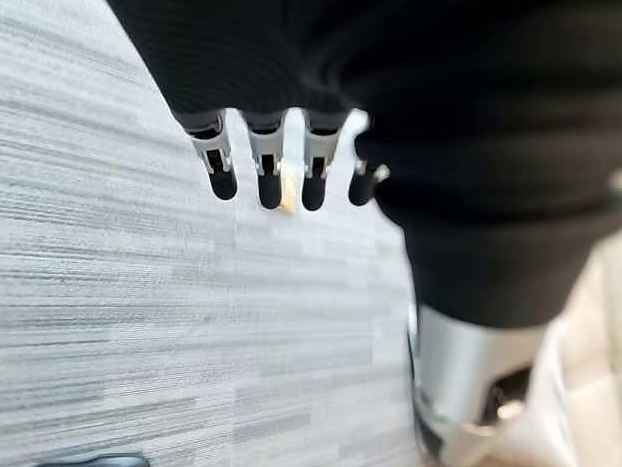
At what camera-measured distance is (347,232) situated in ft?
2.97

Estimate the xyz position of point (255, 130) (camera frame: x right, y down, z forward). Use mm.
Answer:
(-23, -43, 134)

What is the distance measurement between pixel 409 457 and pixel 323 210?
0.81 m

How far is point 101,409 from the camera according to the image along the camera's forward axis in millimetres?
506

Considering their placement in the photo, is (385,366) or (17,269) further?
(385,366)

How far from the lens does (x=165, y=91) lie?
0.306 feet

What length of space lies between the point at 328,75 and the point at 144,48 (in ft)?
0.15

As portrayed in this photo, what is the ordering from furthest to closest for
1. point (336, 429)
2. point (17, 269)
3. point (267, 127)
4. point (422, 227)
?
point (336, 429)
point (17, 269)
point (267, 127)
point (422, 227)

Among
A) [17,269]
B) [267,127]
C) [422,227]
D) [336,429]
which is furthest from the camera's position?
[336,429]

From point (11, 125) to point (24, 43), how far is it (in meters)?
0.14

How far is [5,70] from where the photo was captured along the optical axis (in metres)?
0.51

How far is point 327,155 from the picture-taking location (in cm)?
14.7

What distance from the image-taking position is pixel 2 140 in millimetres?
492

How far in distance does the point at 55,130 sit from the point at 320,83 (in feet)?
2.09

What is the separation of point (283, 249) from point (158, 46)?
2.278 feet

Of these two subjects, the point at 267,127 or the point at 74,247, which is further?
the point at 74,247

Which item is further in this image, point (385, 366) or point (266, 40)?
point (385, 366)

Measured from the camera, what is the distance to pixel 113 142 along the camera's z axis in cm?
58.2

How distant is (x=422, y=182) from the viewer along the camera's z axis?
0.06m

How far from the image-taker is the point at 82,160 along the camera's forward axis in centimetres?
55.0

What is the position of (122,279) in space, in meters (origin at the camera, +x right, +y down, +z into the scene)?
(-0.330, 0.082, 0.554)

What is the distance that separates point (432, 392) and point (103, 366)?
1.993ft

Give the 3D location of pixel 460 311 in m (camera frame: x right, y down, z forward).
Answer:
(0.032, 0.017, 0.066)
